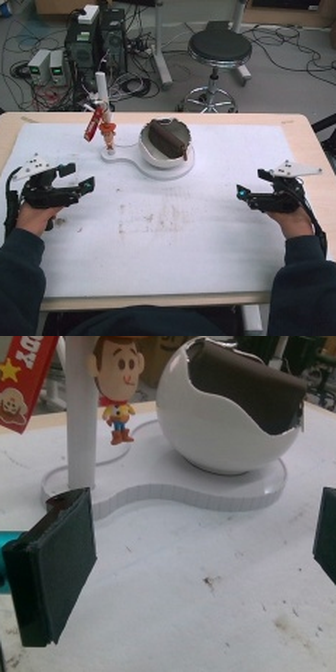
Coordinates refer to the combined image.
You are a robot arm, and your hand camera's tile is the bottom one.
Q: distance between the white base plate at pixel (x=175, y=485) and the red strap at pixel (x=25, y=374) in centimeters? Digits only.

14.5

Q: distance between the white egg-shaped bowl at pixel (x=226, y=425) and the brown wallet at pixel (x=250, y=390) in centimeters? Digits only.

3.5

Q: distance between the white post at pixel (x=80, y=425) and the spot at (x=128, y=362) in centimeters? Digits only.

6.0

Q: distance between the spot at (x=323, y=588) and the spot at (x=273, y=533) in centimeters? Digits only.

5.9

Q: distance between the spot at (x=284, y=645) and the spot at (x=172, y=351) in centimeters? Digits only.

265.4

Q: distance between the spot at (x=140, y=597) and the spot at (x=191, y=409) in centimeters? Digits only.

14.7

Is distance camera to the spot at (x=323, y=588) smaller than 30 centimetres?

yes

